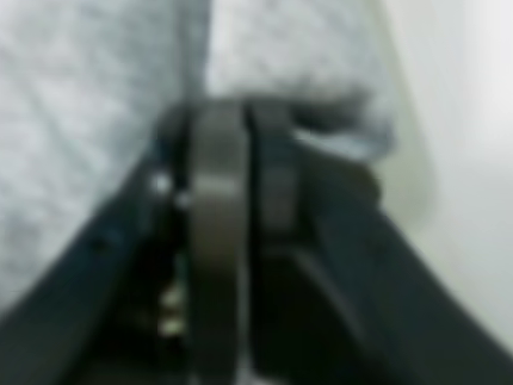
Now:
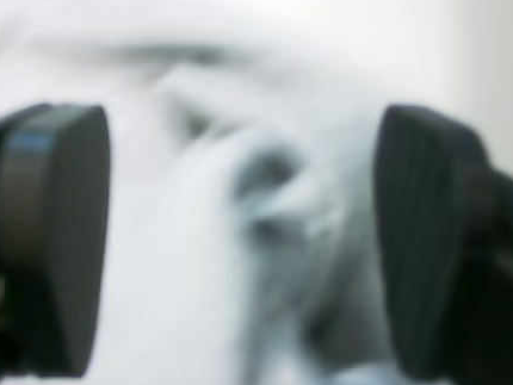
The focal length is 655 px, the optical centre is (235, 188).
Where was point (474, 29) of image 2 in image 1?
out of view
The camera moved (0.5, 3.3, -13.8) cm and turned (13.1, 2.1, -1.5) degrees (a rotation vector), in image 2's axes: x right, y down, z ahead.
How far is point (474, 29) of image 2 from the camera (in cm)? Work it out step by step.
Same point in image 1: out of view, so can't triangulate
Estimated depth ≈ 26.3 cm
